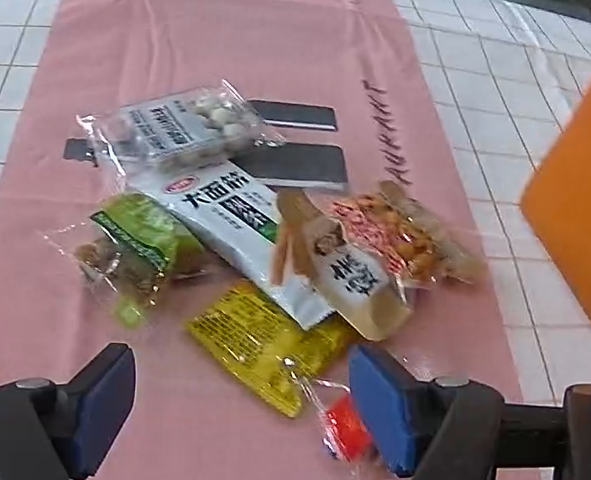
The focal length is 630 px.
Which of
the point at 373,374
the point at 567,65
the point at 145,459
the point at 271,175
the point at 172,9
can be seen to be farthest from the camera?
the point at 567,65

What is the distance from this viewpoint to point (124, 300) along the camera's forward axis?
11.17 inches

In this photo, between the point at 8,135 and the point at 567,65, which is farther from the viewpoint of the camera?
the point at 567,65

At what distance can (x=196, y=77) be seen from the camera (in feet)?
1.401

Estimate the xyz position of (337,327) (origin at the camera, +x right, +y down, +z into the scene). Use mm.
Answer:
(21, 44, 311)

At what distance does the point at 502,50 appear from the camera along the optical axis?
0.534 meters

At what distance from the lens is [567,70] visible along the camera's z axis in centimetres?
54.6

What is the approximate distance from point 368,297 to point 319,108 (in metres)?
0.173

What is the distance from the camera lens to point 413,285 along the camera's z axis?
1.044ft

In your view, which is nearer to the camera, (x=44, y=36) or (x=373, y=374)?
(x=373, y=374)

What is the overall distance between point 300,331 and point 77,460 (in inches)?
8.38

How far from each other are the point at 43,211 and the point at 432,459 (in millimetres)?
300

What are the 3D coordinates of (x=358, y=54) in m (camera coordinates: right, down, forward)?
(0.052, -0.148, 0.485)

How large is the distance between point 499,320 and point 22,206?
0.921 feet

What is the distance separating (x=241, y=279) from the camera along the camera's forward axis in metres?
0.326

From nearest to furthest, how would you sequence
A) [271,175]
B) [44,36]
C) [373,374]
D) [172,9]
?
1. [373,374]
2. [271,175]
3. [44,36]
4. [172,9]

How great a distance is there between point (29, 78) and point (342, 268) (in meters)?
0.253

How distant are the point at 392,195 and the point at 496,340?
0.370 feet

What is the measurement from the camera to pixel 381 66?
48.1 centimetres

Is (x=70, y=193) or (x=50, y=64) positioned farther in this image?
(x=50, y=64)

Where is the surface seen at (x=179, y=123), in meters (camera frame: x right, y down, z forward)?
(-0.070, -0.070, 0.369)

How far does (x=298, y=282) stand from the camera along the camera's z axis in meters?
0.312

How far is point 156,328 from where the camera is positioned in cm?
30.1
